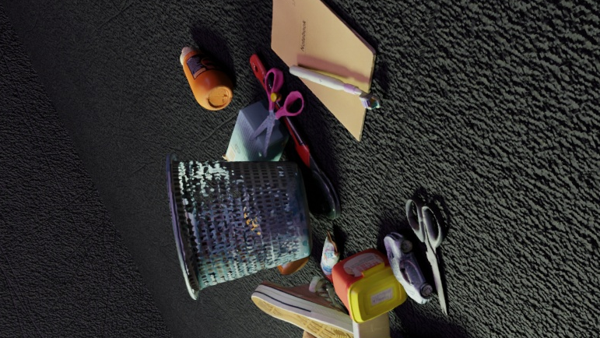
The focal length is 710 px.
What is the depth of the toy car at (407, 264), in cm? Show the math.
Endpoints: (390, 233), (423, 304)
Real size ~ 10.4 cm
Size in pixels = sqrt((423 - 390)**2 + (304 - 233)**2) = 78 px
Depth = focal length * real size / size in pixels = 710 * 10.4 / 78 = 94.7 cm
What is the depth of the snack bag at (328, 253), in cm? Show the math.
Endpoints: (328, 232), (329, 279)
Real size ~ 7.6 cm
Size in pixels = sqrt((329 - 328)**2 + (279 - 232)**2) = 47 px
Depth = focal length * real size / size in pixels = 710 * 7.6 / 47 = 114.8 cm
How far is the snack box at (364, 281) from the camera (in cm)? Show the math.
Endpoints: (350, 255), (384, 314)
Real size ~ 9.5 cm
Size in pixels = sqrt((384 - 350)**2 + (314 - 255)**2) = 68 px
Depth = focal length * real size / size in pixels = 710 * 9.5 / 68 = 99.2 cm
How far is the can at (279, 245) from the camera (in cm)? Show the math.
Endpoints: (305, 210), (281, 274)
Real size ~ 12.3 cm
Size in pixels = sqrt((305 - 281)**2 + (274 - 210)**2) = 68 px
Depth = focal length * real size / size in pixels = 710 * 12.3 / 68 = 128.4 cm
